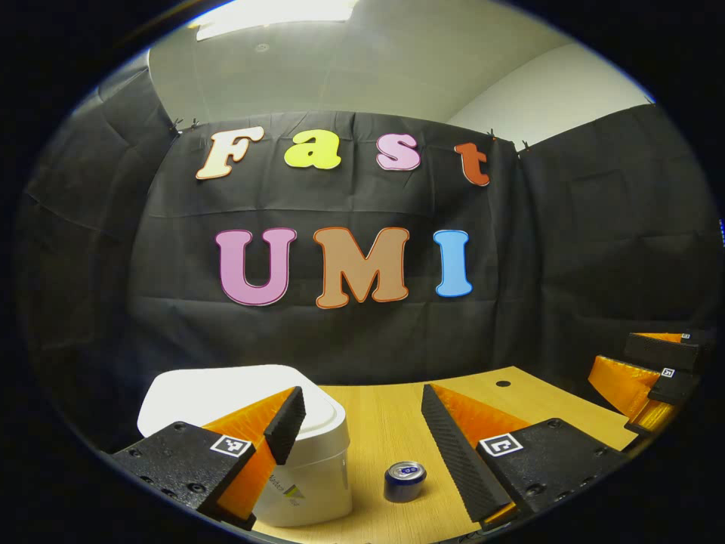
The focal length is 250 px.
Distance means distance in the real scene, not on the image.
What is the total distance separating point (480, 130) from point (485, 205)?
104.2 cm

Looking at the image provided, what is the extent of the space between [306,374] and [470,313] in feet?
2.136

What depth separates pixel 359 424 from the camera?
473mm

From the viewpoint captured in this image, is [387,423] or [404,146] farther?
[404,146]

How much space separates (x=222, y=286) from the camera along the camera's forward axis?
0.734 m

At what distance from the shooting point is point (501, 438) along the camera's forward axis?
5.9cm

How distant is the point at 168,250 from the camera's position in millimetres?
692

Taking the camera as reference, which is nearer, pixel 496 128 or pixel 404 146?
pixel 404 146

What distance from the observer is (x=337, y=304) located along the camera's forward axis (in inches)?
30.81

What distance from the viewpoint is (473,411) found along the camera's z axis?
9.5 cm

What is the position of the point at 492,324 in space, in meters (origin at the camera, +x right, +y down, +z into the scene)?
(0.497, 0.227, 0.796)

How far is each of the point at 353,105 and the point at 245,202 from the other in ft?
5.802

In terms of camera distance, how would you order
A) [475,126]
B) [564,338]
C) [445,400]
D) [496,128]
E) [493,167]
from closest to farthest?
[445,400] < [564,338] < [493,167] < [496,128] < [475,126]

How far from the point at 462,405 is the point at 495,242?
2.820 ft

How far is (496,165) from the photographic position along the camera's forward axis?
2.713ft

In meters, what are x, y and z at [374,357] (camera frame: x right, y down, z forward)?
(0.041, 0.347, 0.802)

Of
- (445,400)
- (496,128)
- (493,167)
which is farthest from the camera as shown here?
(496,128)

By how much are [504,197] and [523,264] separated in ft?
1.039

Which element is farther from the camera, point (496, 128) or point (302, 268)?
point (496, 128)

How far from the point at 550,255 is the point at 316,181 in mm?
953

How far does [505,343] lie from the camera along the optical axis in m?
0.760

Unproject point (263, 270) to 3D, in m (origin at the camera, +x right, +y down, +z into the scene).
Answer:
(-0.334, -0.008, 0.761)

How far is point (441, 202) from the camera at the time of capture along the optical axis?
0.842 metres
